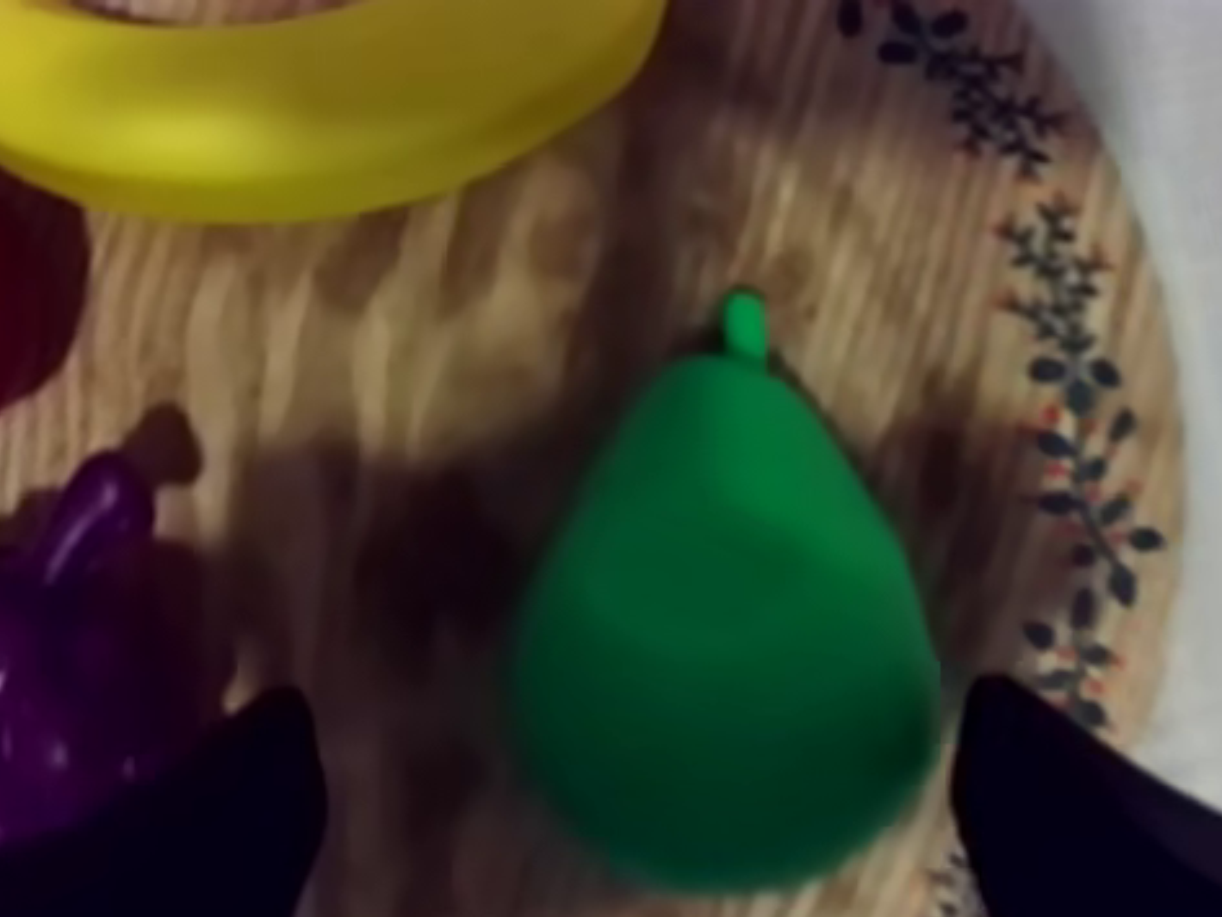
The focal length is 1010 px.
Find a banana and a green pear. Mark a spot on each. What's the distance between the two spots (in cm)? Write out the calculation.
Banana: pixel (275, 104), depth ≈ 12.8 cm
Green pear: pixel (727, 634), depth ≈ 12.8 cm
Gap across the image ≈ 9.8 cm
Depth gap = 12.8 − 12.8 = 0.0 cm
Straight-line distance = √(gap across the image² + depth gap²) = √(9.8² + 0.0²) = 9.8 cm
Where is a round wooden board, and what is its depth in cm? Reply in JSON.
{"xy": [404, 337], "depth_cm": 16.6}
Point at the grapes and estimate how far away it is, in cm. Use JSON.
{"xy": [19, 670], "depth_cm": 12.3}
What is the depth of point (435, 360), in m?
0.167
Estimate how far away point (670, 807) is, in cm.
13.1
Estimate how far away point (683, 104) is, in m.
0.164
